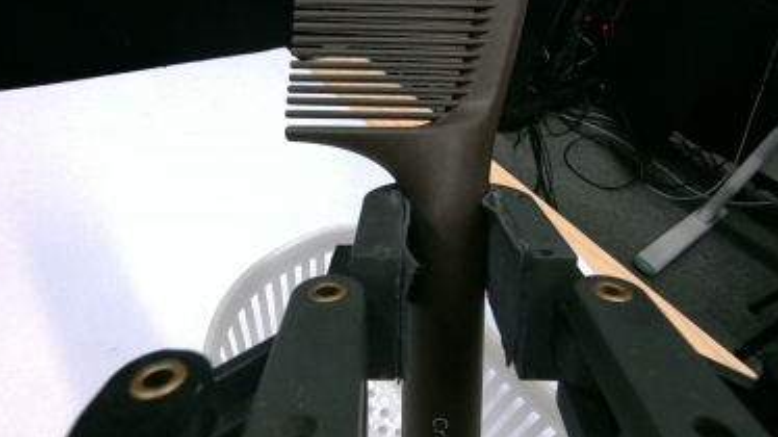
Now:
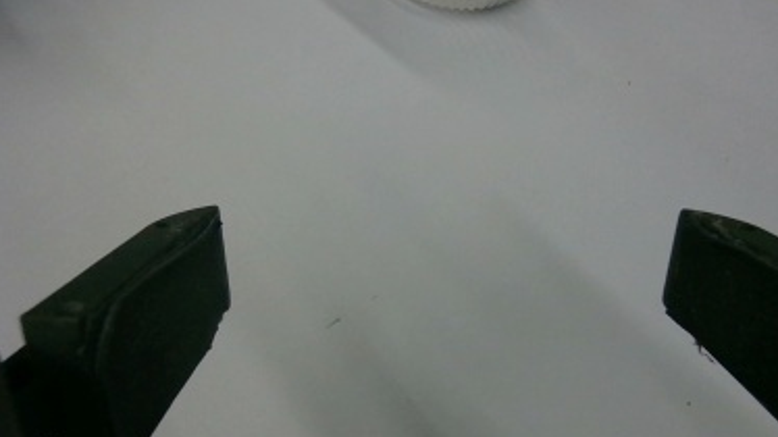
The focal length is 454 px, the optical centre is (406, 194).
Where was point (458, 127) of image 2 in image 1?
out of view
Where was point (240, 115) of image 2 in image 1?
out of view
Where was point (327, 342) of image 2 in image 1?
out of view
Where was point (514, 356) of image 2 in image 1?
out of view
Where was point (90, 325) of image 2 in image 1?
on the gripper
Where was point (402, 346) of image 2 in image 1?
out of view
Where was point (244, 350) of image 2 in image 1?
out of view
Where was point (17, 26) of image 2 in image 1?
out of view
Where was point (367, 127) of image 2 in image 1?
out of view
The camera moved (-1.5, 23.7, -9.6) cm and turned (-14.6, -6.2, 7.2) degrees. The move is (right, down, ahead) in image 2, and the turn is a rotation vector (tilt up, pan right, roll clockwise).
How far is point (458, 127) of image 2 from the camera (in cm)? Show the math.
Match in image 1: out of view, so can't triangulate
Depth ≈ 24.2 cm
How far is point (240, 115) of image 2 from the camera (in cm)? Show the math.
Match in image 1: out of view, so can't triangulate
Depth ≈ 24.4 cm
